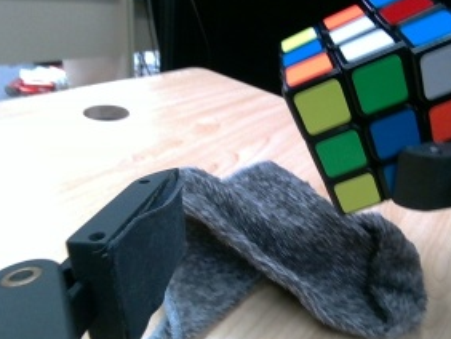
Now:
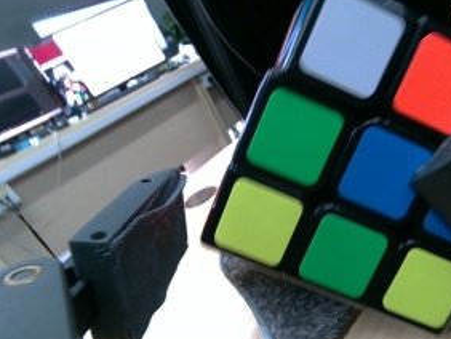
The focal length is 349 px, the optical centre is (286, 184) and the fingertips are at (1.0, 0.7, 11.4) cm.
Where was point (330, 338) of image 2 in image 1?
[225, 306]
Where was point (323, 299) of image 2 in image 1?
[228, 269]
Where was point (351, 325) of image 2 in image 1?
[244, 300]
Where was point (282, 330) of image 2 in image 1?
[181, 284]
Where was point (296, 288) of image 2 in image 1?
[207, 250]
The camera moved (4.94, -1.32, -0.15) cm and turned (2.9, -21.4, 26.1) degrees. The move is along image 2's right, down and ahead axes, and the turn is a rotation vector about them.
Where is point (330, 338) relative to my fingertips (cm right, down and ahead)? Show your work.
Match in image 1: (225, 306)
Lens distortion: small
Without the rotation = (225, 306) rotated by (-2.9, 21.4, -26.1) degrees = (421, 315)
Shift in x = 421 − 330 = 91 px
Pixels from centre = 421 − 286 = 135 px
Depth = (focal length × move right − pixels from centre × move ahead) ÷ shift = (349 × 4.94 − 135 × (-0.15)) ÷ 91 = (1724.06 − (-20.25)) ÷ 91 = 1744.31 ÷ 91 = 19.2 cm
Right of the camera = (x − centre x) × depth ÷ focal length = (330 − 286) × 19.2 ÷ 349 = 2.4 cm
Down from the camera = (y − centre y) × depth ÷ focal length = (338 − 184) × 19.2 ÷ 349 = 8.5 cm
From the fingertips = (right, down, depth) − fingertips = (2.4, 8.5, 19.2) − (1.0, 0.7, 11.4) = (1.4, 7.8, 7.8) cm
If I closed now, would that point be between the fingertips? no
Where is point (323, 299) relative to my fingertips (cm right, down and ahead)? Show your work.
Match in image 1: (228, 269)
Lens distortion: small
Without the rotation = (228, 269) rotated by (-2.9, 21.4, -26.1) degrees = (406, 278)
Shift in x = 406 − 323 = 83 px
Pixels from centre = 406 − 286 = 120 px
Depth = (focal length × move right − pixels from centre × move ahead) ÷ shift = (349 × 4.94 − 120 × (-0.15)) ÷ 83 = (1724.06 − (-18)) ÷ 83 = 1742.06 ÷ 83 = 21.0 cm
Right of the camera = (x − centre x) × depth ÷ focal length = (323 − 286) × 21.0 ÷ 349 = 2.2 cm
Down from the camera = (y − centre y) × depth ÷ focal length = (299 − 184) × 21.0 ÷ 349 = 6.9 cm
From the fingertips = (right, down, depth) − fingertips = (2.2, 6.9, 21.0) − (1.0, 0.7, 11.4) = (1.2, 6.2, 9.6) cm
If I closed now, would that point be between the fingertips? no
